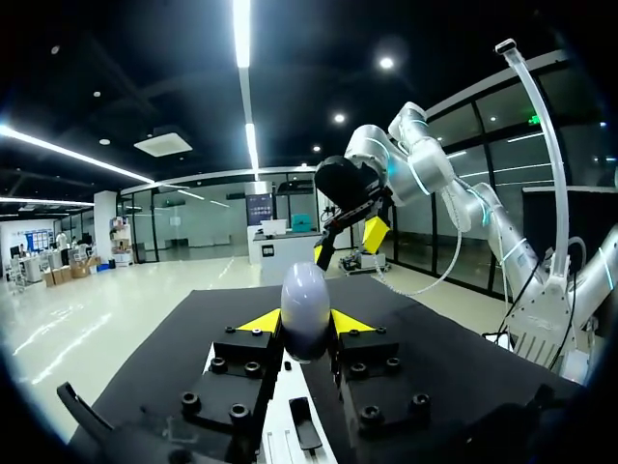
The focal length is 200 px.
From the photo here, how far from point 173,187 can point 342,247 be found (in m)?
4.799

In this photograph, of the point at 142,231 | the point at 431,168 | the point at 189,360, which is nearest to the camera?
the point at 189,360

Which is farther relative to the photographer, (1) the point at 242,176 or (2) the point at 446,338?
(1) the point at 242,176

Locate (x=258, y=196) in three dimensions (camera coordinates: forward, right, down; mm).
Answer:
(4303, -1177, -850)

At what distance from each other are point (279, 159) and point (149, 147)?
315.8 cm

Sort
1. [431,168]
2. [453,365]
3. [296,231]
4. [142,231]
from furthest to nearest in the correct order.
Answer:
[142,231] > [296,231] > [431,168] > [453,365]

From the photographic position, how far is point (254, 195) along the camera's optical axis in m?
4.292

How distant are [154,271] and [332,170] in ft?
16.132

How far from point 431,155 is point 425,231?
9.603ft

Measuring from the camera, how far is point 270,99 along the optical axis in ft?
7.840

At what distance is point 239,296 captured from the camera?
0.621m

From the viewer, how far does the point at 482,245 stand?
185.1 centimetres

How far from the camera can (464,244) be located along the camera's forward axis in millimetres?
2112

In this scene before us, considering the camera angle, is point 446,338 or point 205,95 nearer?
point 446,338

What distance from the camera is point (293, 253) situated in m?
2.684

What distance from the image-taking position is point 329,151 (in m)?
4.569

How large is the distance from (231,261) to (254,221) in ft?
3.583

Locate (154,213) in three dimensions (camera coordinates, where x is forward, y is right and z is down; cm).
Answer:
(435.7, -436.0, -61.7)

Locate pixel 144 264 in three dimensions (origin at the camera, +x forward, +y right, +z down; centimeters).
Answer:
(424.6, -471.2, 81.0)

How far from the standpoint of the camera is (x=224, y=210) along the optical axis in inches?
190.85

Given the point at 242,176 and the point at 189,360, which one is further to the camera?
the point at 242,176

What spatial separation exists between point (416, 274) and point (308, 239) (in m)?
1.768

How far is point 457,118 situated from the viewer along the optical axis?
187.5 centimetres
